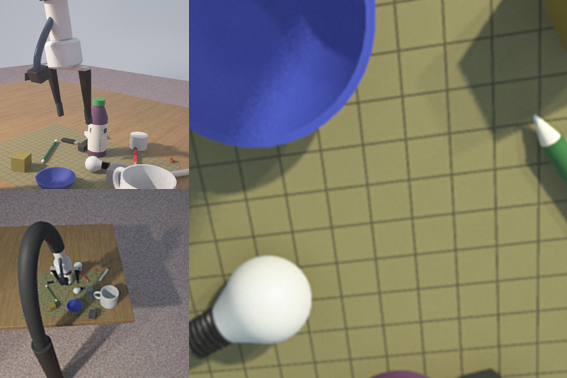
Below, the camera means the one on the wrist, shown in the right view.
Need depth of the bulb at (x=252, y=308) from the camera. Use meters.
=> Close to 0.20 meters.
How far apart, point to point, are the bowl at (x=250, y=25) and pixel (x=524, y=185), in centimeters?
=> I'd say 12 centimeters.
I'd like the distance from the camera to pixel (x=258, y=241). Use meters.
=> Depth: 0.23 meters.
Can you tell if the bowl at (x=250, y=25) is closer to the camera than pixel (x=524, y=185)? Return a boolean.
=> True
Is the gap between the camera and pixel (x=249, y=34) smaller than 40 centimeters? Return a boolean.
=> True
